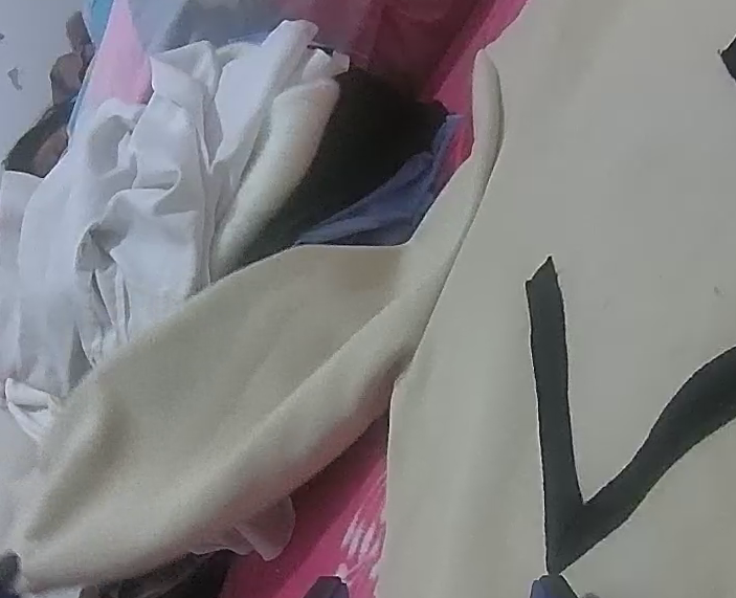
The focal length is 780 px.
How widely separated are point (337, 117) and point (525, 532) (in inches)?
14.00

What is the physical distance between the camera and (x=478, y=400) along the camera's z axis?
264 mm

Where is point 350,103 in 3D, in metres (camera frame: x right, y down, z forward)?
(-0.013, -0.131, 0.511)

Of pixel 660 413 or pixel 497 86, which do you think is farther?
pixel 497 86

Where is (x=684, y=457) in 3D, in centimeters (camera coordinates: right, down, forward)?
(6.5, 3.1, 14.8)

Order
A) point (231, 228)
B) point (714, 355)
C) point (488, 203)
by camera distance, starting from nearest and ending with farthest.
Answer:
point (714, 355)
point (488, 203)
point (231, 228)

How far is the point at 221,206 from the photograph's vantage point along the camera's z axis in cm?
46.7

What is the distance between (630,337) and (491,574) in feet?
0.248

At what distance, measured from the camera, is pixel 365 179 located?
503 mm

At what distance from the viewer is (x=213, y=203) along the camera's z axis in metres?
0.465

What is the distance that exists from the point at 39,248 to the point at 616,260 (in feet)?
1.401

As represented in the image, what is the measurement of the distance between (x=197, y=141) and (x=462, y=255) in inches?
8.53

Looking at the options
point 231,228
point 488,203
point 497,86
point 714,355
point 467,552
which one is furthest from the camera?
point 231,228

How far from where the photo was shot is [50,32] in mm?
1744

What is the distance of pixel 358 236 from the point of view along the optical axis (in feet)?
1.586

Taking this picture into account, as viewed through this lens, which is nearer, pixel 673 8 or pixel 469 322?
pixel 673 8

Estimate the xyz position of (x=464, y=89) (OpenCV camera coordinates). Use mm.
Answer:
(66, -151, 542)

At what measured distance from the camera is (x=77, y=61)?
4.437 ft

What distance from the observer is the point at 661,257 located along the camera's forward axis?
199mm

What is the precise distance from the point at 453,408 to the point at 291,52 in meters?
0.300

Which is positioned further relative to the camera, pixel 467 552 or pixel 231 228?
pixel 231 228

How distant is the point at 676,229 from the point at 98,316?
1.269 feet

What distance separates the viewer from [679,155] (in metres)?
0.211
